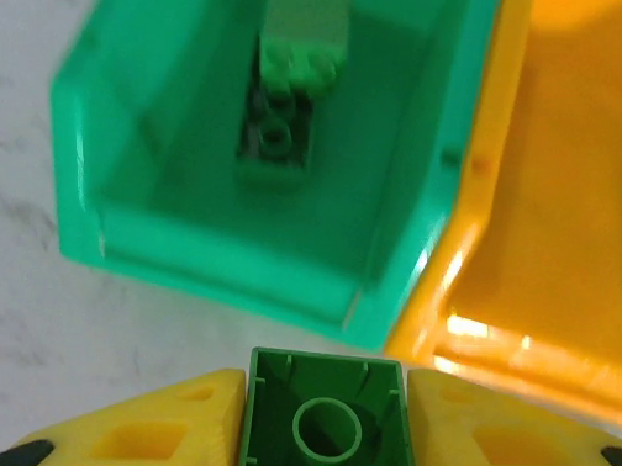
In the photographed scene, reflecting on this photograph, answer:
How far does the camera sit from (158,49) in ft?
0.559

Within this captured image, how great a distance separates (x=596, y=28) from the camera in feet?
0.715

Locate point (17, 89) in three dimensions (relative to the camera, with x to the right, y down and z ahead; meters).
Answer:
(-0.132, -0.065, 0.220)

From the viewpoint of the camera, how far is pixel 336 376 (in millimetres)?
93

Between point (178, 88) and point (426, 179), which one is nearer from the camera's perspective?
point (426, 179)

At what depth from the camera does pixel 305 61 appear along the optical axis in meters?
0.182

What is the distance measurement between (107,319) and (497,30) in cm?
18.1

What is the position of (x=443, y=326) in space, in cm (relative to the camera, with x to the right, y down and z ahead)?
(4.5, 3.2, 16.3)

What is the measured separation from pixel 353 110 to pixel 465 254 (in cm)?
11.2

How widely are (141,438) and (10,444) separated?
147 millimetres

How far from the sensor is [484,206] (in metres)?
0.140

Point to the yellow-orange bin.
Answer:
(496, 197)

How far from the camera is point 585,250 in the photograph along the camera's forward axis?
0.224 m

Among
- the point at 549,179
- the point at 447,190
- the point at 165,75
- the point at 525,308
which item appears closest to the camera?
the point at 447,190

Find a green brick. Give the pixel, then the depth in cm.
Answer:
[326,425], 8.9 cm

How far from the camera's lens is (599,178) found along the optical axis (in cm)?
23.7

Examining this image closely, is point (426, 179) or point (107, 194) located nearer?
point (426, 179)

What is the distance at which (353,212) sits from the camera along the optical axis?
21.7cm
